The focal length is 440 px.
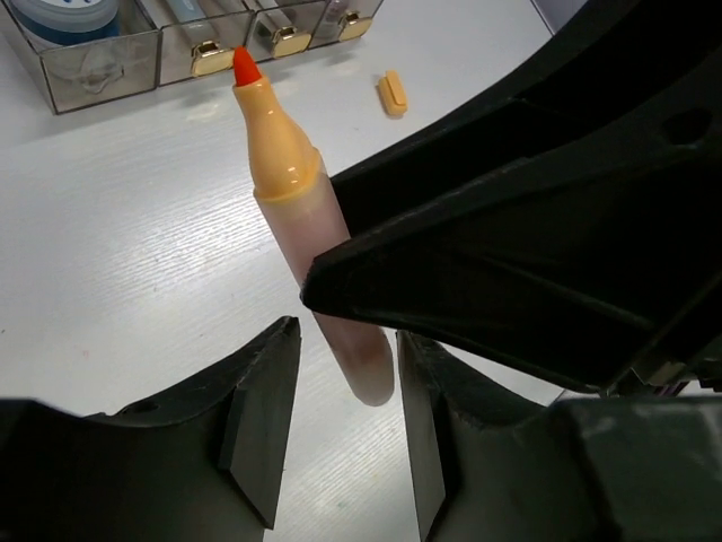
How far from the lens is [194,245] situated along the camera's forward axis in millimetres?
334

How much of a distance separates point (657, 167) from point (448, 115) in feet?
0.172

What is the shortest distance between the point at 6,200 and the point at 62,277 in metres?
0.062

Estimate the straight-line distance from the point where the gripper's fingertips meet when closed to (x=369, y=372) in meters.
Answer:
0.030

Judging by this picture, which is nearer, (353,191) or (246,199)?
(353,191)

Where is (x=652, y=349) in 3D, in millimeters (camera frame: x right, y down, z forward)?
(67, 17, 101)

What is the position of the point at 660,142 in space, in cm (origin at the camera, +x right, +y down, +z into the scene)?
(5.0, -2.3, 7.4)

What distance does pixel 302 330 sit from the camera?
1.166 ft

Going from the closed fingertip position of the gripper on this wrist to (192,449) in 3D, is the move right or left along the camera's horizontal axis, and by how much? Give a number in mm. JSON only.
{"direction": "left", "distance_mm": 17}

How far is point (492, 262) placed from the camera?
0.089 meters

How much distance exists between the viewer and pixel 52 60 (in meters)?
0.269

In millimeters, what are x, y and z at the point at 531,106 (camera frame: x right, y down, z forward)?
(39, -40, 103)

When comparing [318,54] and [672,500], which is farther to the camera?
[318,54]

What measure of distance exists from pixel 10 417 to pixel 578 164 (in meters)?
0.085

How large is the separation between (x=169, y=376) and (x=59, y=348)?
2.70 inches

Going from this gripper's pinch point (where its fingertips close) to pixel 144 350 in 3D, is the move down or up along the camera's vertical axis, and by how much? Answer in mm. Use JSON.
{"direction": "down", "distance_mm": 33}

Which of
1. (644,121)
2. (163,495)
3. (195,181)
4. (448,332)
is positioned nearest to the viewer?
(163,495)

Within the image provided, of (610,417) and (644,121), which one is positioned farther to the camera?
(644,121)

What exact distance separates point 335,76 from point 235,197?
0.180 meters

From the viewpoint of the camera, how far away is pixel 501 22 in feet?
2.013

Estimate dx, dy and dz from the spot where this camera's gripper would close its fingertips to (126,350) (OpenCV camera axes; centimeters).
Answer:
(-15.3, 3.3, 14.4)

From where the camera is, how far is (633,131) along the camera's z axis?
78 millimetres

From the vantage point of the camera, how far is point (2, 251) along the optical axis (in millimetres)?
277

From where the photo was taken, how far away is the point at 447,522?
0.235ft

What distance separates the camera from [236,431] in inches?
2.98

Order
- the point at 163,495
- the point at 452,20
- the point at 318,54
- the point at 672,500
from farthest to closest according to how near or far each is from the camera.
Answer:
1. the point at 452,20
2. the point at 318,54
3. the point at 163,495
4. the point at 672,500

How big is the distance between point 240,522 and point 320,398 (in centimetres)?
26.9
